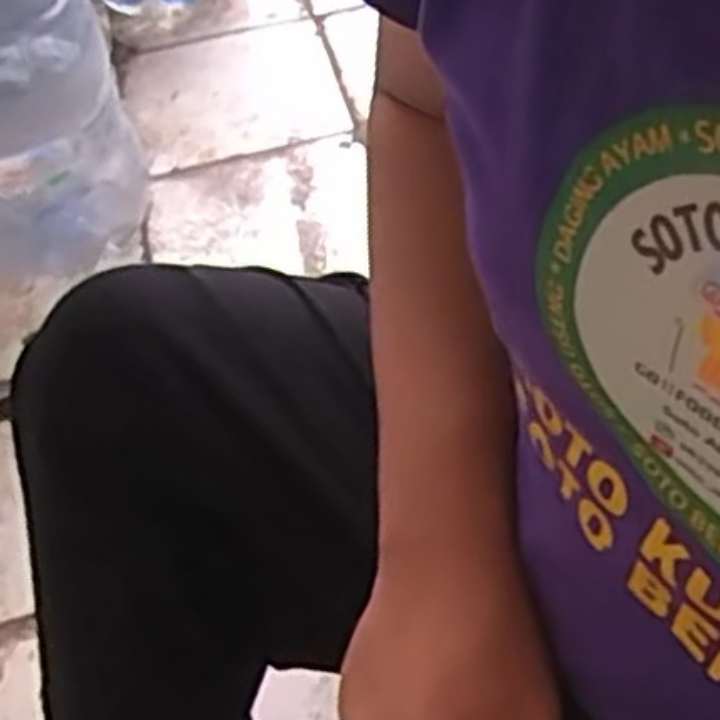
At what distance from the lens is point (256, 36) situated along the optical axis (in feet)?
5.05

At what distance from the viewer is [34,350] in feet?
2.45

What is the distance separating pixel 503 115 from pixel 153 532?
503 millimetres

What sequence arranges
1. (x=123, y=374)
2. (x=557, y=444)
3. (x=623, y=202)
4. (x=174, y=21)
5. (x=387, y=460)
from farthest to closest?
(x=174, y=21)
(x=123, y=374)
(x=387, y=460)
(x=557, y=444)
(x=623, y=202)

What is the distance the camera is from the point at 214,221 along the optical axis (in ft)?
4.28

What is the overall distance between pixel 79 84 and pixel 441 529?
2.735 ft

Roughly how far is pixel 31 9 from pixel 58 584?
584mm

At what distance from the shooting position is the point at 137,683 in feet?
2.43

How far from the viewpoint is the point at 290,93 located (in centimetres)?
144.3

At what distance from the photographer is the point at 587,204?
0.29 meters

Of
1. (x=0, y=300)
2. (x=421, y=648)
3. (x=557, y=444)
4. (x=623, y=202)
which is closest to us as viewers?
(x=623, y=202)

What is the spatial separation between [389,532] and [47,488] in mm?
342

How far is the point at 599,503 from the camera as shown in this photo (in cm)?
36.3

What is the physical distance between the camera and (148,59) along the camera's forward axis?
1.48 m

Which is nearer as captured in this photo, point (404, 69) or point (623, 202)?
point (623, 202)

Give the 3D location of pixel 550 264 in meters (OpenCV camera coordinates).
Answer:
(0.055, -0.027, 0.310)

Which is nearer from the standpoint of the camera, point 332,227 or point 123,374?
point 123,374

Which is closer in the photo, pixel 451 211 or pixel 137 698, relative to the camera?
pixel 451 211

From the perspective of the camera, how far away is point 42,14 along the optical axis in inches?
42.47

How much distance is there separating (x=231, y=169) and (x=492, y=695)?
102.4 centimetres

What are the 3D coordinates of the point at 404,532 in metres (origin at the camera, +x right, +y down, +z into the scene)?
(0.020, 0.074, 0.477)

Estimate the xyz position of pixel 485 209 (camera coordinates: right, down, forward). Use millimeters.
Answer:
(39, -47, 338)

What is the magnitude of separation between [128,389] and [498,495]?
0.35m
